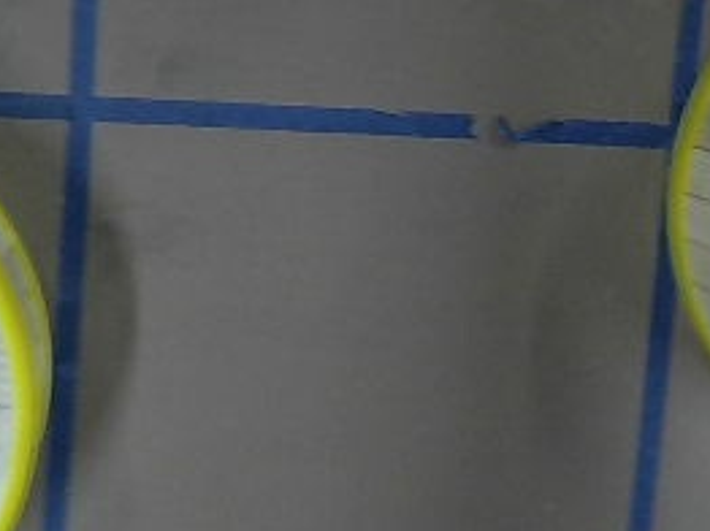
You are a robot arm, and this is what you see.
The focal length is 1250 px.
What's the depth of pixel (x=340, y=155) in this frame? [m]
0.495 metres.
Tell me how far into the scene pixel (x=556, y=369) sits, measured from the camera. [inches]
20.7 inches.
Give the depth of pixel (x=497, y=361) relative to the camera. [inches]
20.6 inches.
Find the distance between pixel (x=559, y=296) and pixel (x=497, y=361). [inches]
1.4 inches.
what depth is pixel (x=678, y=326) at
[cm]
53.1 centimetres.
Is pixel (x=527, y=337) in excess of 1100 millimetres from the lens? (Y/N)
N.
